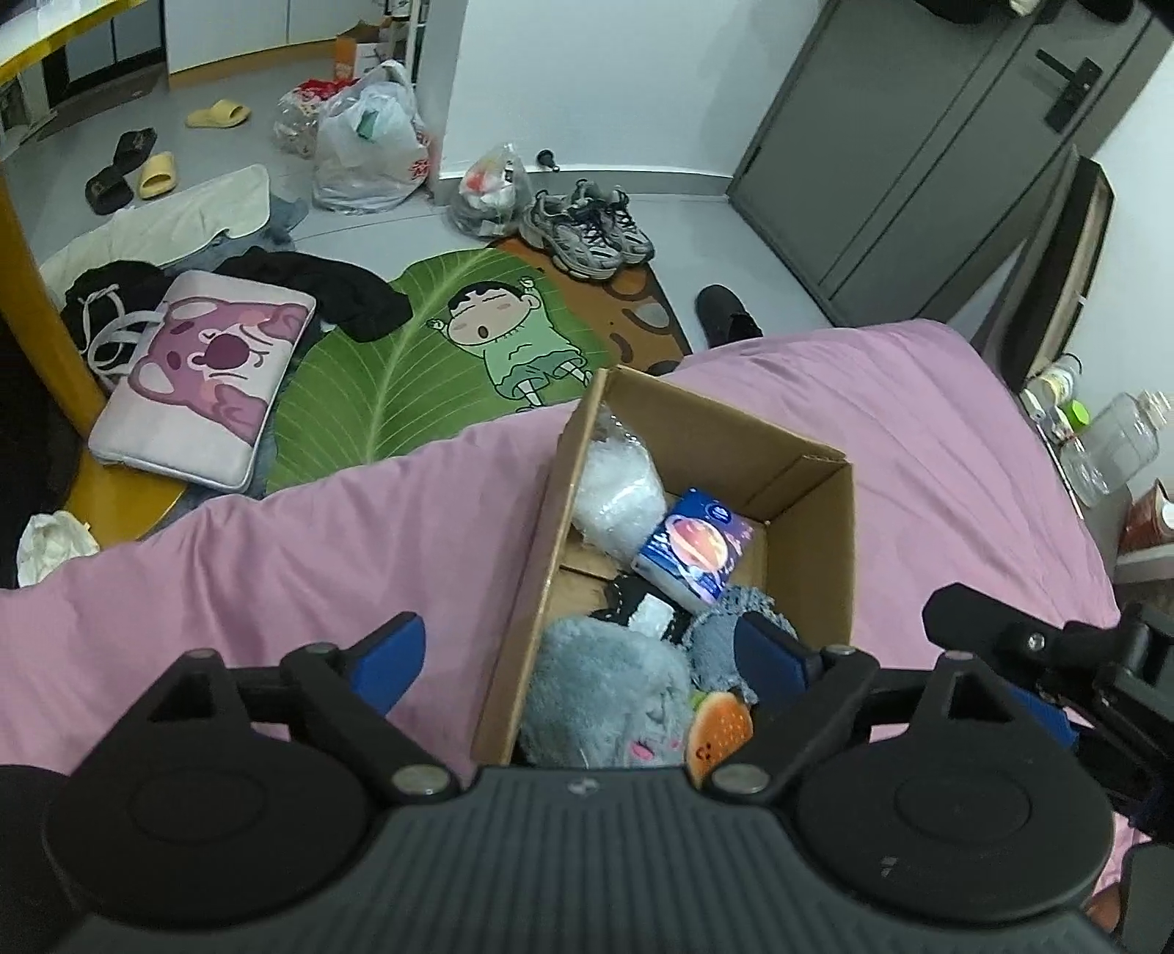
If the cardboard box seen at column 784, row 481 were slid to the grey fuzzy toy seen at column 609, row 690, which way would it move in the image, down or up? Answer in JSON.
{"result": "down"}
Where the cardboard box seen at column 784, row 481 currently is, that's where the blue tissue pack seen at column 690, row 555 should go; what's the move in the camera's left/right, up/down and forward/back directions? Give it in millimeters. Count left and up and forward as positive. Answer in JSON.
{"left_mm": -61, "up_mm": 41, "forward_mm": 14}
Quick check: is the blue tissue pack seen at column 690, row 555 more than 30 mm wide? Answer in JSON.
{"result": true}
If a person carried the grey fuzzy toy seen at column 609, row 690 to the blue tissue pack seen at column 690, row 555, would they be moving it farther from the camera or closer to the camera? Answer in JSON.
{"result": "farther"}
